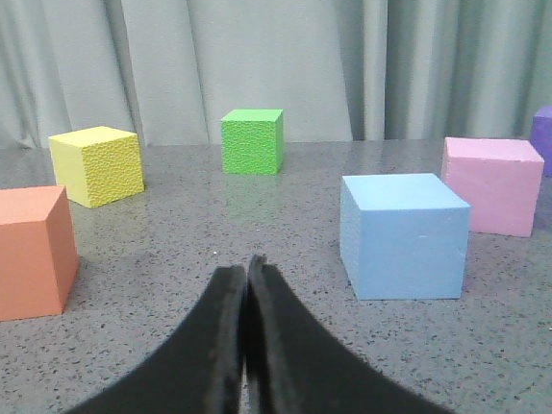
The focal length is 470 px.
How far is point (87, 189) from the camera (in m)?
0.435
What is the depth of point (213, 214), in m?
0.418
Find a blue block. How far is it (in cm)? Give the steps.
Position in the image: (403, 222)
Opposite edges: (340, 236), (467, 236)
Apparent span = 467 - 340 = 127 px
Actual span ≈ 8.0 cm
Depth = focal length * actual span / apparent span = 470 * 8.0 / 127 = 29.6 cm
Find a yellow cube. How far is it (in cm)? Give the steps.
Position in the image: (97, 159)
Opposite edges: (55, 175), (140, 157)
Apparent span = sqrt((140 - 55)^2 + (175 - 157)^2) = 87 px
Actual span ≈ 8.5 cm
Depth = focal length * actual span / apparent span = 470 * 8.5 / 87 = 45.9 cm
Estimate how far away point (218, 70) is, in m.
0.626
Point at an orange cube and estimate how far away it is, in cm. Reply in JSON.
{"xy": [6, 244], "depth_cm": 26.5}
